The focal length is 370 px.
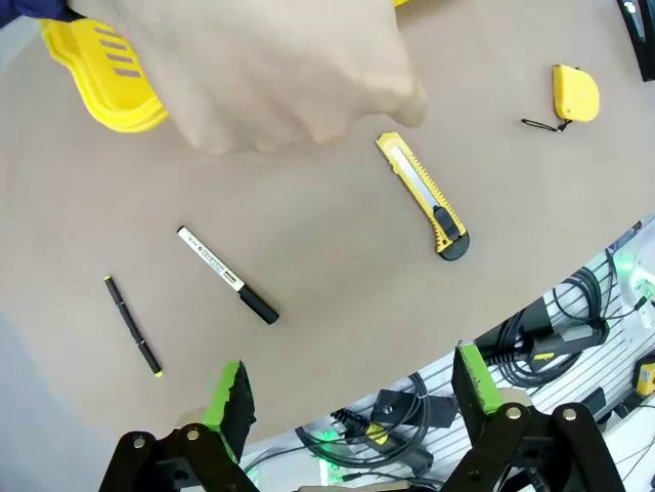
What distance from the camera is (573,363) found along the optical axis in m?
0.56

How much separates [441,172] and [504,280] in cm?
14.2

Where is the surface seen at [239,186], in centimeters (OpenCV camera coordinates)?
(-8.3, -6.2, 35.3)

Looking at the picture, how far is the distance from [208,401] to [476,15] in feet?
1.76

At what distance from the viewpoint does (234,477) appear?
7.6cm

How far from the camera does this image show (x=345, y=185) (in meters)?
0.35

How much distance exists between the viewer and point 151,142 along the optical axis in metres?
0.34

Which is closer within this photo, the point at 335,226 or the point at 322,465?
the point at 335,226

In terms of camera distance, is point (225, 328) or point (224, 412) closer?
point (224, 412)

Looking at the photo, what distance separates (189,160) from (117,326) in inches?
8.61

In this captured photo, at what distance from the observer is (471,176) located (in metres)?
0.35

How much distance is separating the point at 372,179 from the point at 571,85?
24.7 cm

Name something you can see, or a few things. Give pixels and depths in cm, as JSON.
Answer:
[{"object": "knife", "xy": [424, 195], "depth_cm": 35.4}, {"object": "tape measure", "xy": [575, 92], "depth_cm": 30.7}, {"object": "thin black pen", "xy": [132, 324], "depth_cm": 38.5}]

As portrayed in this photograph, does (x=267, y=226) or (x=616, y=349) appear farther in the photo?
(x=616, y=349)

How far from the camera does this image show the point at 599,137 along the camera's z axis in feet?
1.12

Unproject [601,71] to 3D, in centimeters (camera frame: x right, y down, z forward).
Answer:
(33.4, -21.5, 31.9)

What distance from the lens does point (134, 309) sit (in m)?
0.39

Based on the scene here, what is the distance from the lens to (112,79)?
16.7cm
